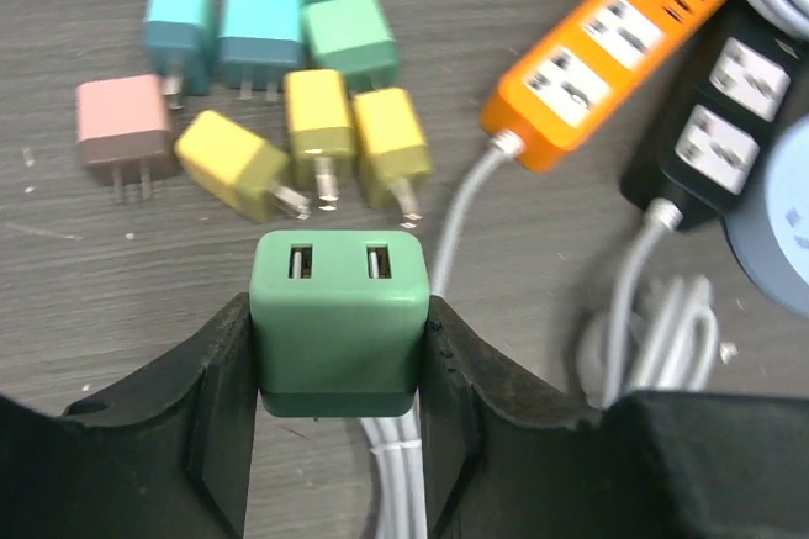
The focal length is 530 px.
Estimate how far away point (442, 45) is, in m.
0.303
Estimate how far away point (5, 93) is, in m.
0.273
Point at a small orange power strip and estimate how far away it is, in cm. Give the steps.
Location: (567, 85)
Opposite edges: (569, 15), (638, 84)
Apparent size = √((638 - 569)² + (84 - 15)²) = 98 px
Physical size ≈ 5.1 cm
Depth = focal length · physical size / apparent size = 530 · 5.1 / 98 = 27.6 cm
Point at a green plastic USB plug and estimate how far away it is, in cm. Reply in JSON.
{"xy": [338, 283], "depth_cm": 11.6}
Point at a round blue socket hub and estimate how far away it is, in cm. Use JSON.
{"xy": [796, 227], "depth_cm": 25.9}
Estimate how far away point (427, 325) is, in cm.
12.0
